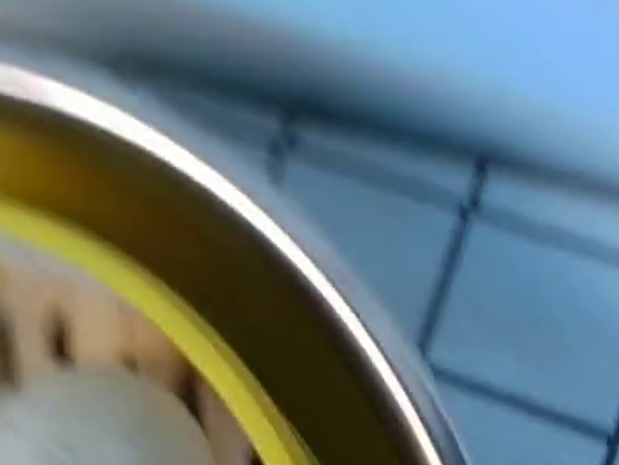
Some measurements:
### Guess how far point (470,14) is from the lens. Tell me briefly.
26.1 centimeters or so.

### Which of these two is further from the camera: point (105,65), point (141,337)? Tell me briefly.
Probably point (105,65).

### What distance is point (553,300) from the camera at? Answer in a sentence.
I'd estimate 33.8 centimeters.

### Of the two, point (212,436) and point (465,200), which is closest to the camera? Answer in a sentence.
Point (212,436) is nearer.

